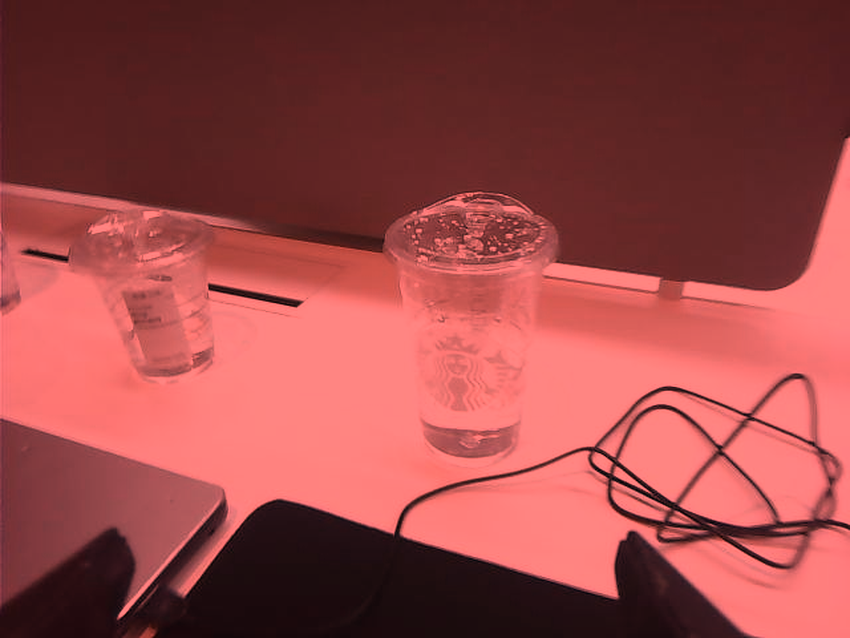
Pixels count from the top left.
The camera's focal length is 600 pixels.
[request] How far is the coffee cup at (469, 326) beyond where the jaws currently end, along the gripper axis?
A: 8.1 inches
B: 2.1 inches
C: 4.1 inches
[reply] A
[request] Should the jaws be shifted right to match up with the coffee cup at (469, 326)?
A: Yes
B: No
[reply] A
